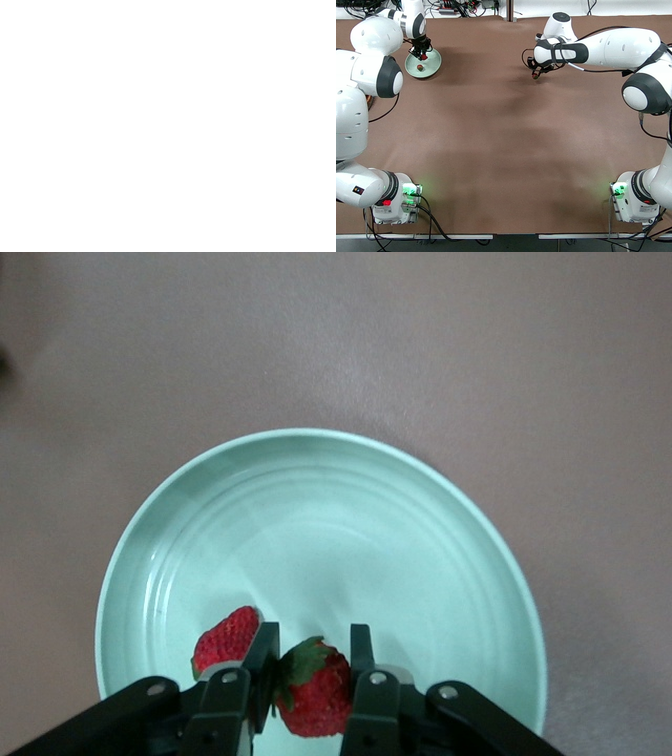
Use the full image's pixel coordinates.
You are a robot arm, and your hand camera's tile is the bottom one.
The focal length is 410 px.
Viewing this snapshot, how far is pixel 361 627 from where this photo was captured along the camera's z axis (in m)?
0.16

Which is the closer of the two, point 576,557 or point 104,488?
point 576,557

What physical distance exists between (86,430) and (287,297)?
133mm

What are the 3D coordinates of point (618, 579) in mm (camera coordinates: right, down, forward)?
(118, 30, 171)

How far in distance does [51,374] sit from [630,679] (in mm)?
329

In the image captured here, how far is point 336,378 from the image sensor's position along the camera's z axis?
0.20m

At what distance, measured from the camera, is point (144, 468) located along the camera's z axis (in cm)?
21.8

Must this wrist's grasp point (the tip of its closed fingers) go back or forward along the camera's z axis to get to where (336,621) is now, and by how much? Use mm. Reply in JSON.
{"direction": "forward", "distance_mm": 27}

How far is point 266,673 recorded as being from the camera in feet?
0.44

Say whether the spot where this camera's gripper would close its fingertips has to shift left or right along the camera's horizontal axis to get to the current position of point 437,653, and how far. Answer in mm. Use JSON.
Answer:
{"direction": "right", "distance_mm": 54}

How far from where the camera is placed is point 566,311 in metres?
0.17

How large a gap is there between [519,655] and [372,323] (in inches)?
6.27

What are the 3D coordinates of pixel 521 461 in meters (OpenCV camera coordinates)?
(0.080, -0.021, 0.178)

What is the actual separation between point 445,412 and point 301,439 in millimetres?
66

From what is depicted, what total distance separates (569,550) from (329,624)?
11.1cm

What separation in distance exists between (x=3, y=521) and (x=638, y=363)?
33.7 cm

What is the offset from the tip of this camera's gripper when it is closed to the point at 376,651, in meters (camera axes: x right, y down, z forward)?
(0.027, 0.004, 0.023)

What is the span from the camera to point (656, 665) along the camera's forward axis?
0.17 metres

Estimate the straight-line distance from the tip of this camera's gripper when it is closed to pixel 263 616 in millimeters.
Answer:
44

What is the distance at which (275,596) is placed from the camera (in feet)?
0.65

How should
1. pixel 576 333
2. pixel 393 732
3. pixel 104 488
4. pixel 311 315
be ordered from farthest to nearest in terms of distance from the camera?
1. pixel 104 488
2. pixel 311 315
3. pixel 576 333
4. pixel 393 732

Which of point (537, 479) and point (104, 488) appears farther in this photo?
point (104, 488)

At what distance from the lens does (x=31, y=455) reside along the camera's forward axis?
0.23 m

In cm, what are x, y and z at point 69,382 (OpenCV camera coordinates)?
(-15.2, -7.1, 22.7)

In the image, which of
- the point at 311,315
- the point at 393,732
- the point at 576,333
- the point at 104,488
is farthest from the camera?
the point at 104,488

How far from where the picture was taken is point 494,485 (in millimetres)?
181

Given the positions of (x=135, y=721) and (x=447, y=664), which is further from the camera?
(x=447, y=664)
